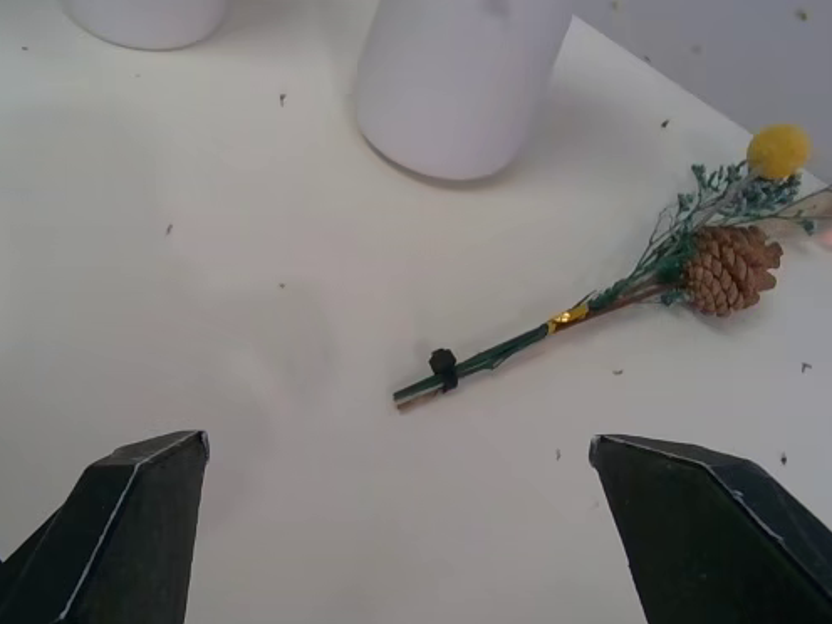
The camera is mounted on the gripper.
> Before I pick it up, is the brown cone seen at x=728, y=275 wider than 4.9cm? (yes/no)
No.
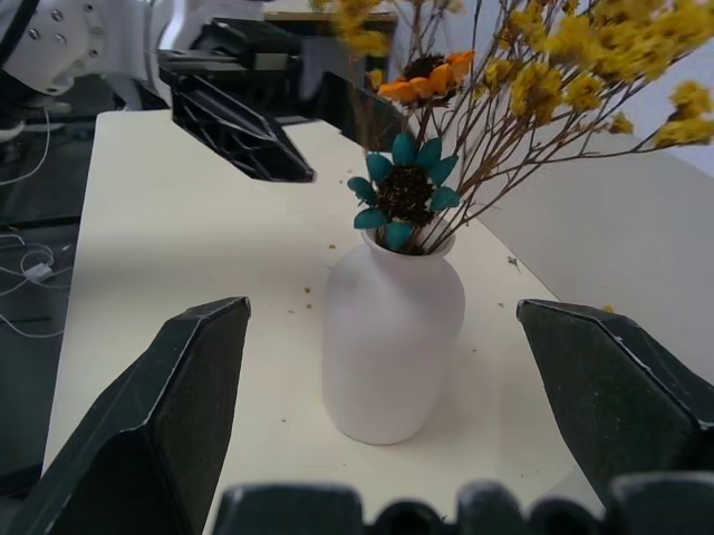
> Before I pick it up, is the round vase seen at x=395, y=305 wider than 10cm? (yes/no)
No.
